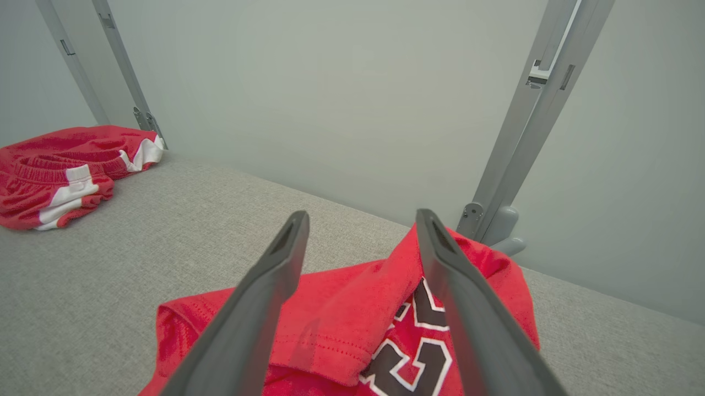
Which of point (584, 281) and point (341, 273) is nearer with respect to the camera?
point (341, 273)

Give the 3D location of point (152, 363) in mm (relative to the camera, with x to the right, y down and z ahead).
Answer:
(-134, 112, 178)

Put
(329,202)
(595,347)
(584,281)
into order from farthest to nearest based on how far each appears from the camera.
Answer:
(584,281)
(329,202)
(595,347)

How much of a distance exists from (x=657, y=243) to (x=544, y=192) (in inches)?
7.79

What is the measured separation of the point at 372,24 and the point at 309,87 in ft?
0.57

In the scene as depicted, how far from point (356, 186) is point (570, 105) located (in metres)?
0.42

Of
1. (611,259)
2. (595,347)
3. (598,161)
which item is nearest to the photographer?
(595,347)

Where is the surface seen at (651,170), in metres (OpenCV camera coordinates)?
(0.449, -0.041, 0.386)

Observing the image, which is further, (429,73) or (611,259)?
(611,259)

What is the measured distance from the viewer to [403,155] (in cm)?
54.7

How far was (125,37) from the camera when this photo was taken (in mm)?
705

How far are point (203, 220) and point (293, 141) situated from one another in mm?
397

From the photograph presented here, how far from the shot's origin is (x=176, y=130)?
84.1cm

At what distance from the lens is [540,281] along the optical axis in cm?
26.5

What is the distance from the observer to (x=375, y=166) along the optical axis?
23.27 inches

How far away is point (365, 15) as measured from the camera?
1.419ft

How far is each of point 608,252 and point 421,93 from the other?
1.474 feet

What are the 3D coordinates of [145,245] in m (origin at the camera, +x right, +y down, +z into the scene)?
(-0.199, 0.046, 0.259)

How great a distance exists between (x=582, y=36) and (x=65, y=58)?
1.05 metres

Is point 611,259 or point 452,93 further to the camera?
point 611,259

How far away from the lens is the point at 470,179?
514 mm

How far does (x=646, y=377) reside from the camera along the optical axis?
18.6cm

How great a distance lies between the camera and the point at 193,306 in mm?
170
